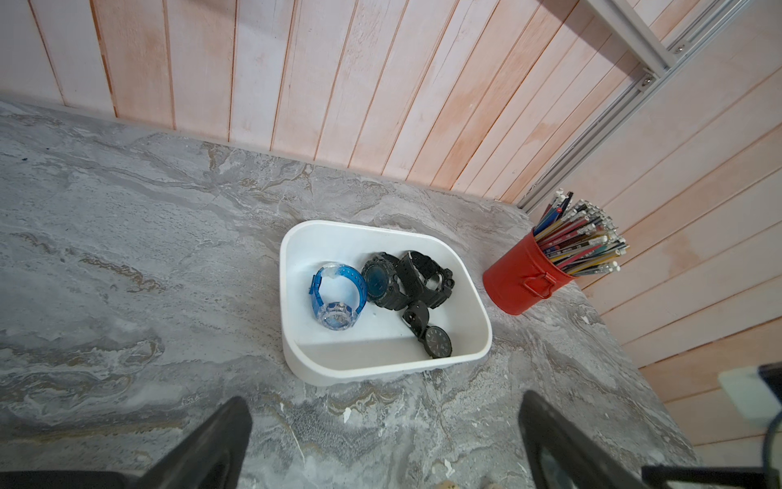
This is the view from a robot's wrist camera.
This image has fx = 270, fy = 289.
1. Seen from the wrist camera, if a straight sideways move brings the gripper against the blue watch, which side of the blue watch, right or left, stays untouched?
left
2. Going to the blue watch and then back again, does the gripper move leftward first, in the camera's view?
yes
